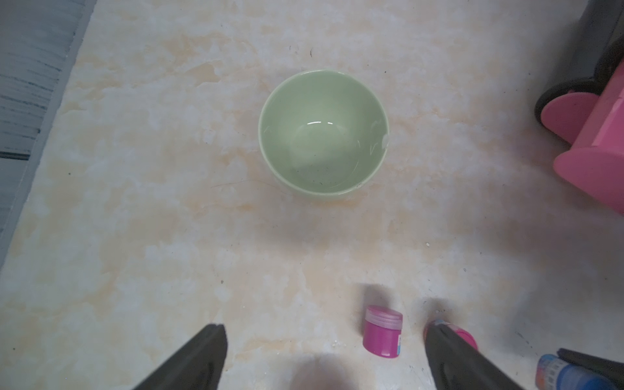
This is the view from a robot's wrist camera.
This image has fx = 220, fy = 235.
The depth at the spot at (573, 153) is 21.3 cm.
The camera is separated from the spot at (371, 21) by 29.1 cm.
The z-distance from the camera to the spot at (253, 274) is 21.9 cm.
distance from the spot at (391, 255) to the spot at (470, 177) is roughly 12.8 cm
